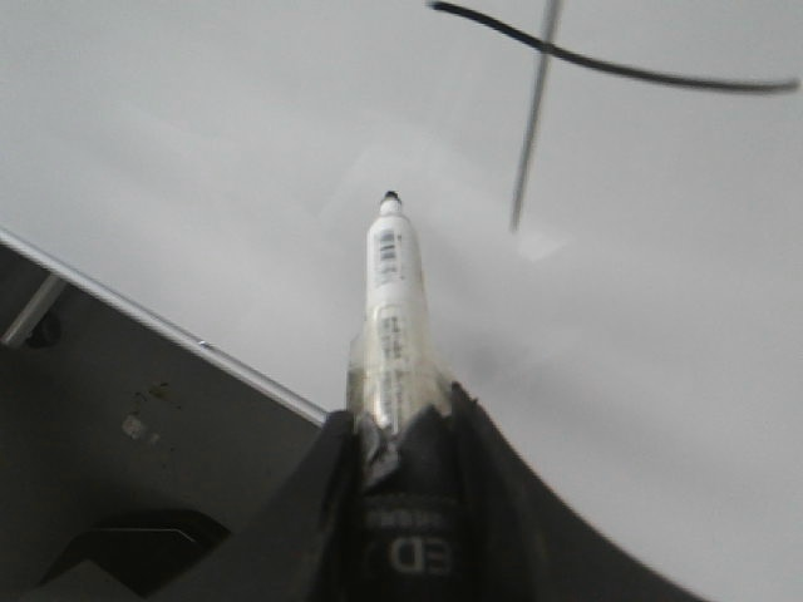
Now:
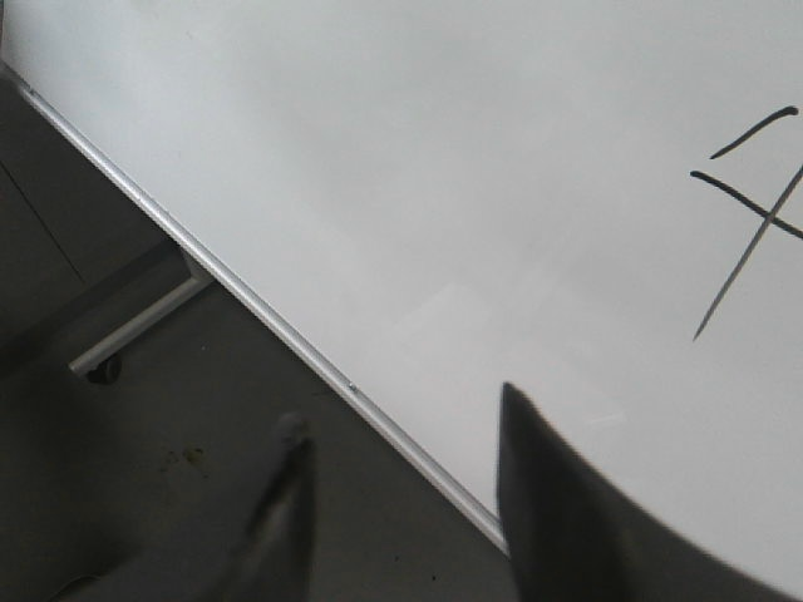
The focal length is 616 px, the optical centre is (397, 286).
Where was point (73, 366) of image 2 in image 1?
[6, 340]
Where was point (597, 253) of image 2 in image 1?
[370, 142]
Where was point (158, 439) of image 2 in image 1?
[120, 384]
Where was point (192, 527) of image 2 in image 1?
on the gripper
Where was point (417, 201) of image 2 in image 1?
[159, 119]
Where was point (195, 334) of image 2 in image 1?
hidden
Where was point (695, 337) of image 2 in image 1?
[506, 223]
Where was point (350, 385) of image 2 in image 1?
[201, 342]
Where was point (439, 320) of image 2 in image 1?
[247, 255]
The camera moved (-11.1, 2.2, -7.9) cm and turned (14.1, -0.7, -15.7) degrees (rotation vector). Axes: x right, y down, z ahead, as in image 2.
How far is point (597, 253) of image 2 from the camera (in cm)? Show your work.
Match in image 1: (370, 142)
Lens distortion: small
Without the rotation = (370, 142) rotated by (-14.1, 0.7, 15.7) degrees = (397, 293)
Disparity in x = 397 - 597 = -200 px
Pixels from centre = 397 - 397 = 0 px
Depth = (focal length * move right - pixels from centre * move ahead) / disparity = (616 * (-11.1) - 0 * (-7.9)) / (-200) = (-6837.6 - 0) / (-200) = -6837.6 / (-200) = 34.2 cm
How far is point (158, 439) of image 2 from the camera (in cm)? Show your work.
Match in image 1: (120, 384)
Lens distortion: small
Without the rotation = (120, 384) rotated by (-14.1, 0.7, 15.7) degrees = (75, 461)
Disparity in x = 75 - 158 = -83 px
Pixels from centre = 75 - 397 = -322 px
Depth = (focal length * move right - pixels from centre * move ahead) / disparity = (616 * (-11.1) - (-322) * (-7.9)) / (-83) = (-6837.6 - 2543.8) / (-83) = -9381.4 / (-83) = 113.0 cm
